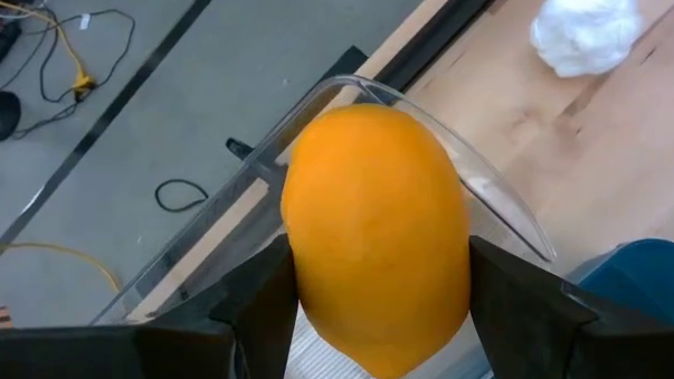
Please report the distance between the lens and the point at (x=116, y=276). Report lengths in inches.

57.8 inches

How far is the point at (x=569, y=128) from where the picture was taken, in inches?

9.6 inches

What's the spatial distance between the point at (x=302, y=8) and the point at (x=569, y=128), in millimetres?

1338 millimetres

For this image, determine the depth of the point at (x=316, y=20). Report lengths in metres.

1.344 metres

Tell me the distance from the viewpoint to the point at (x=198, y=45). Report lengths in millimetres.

1531 millimetres

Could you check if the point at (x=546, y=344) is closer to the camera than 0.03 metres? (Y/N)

N

